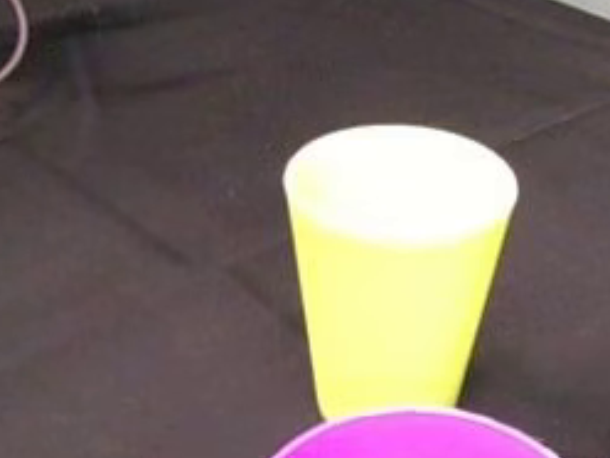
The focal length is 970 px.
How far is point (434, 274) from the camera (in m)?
0.249
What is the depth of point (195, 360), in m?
0.329
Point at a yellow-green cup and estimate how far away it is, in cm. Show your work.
Pixel: (399, 210)
Edges: (298, 277), (499, 255)
Span in pixels = √((499 − 298)² + (277 − 255)²) = 202 px
Actual span ≈ 5.5 cm
Distance = focal length × actual span ÷ span in pixels = 970 × 5.5 ÷ 202 = 26.4 cm
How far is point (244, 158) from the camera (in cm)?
44.2
